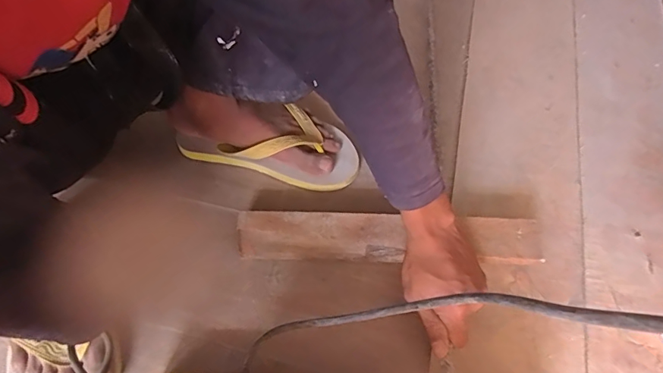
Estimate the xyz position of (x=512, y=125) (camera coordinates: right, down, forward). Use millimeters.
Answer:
(241, -81, 581)

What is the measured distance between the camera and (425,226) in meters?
0.407

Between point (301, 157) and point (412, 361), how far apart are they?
25.8cm

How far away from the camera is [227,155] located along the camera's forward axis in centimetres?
54.4

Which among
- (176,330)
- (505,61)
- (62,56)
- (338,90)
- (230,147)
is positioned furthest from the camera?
(505,61)

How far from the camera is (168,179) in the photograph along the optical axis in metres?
0.556

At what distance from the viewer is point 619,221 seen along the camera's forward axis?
514 millimetres

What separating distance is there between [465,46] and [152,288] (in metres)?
0.554

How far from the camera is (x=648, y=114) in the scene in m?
0.595

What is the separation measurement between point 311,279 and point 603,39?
1.925 feet

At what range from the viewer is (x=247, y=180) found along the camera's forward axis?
55.4 centimetres

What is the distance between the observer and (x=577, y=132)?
0.576 metres

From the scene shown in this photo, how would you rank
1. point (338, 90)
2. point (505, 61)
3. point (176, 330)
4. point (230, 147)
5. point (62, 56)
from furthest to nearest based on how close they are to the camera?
point (505, 61), point (230, 147), point (176, 330), point (338, 90), point (62, 56)

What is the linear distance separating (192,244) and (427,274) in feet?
0.912

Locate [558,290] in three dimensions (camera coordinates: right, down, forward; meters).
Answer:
(0.243, 0.112, 0.468)

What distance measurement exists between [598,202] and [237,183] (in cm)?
44.2

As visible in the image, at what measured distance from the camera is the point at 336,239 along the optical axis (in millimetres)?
473

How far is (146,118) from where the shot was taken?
1.899 ft

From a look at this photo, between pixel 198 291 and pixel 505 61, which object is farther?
pixel 505 61

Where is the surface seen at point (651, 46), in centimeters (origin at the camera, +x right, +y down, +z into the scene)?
(49.5, -21.7, 67.6)

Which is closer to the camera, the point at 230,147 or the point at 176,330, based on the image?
the point at 176,330

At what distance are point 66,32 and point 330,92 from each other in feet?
0.666

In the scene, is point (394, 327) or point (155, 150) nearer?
point (394, 327)
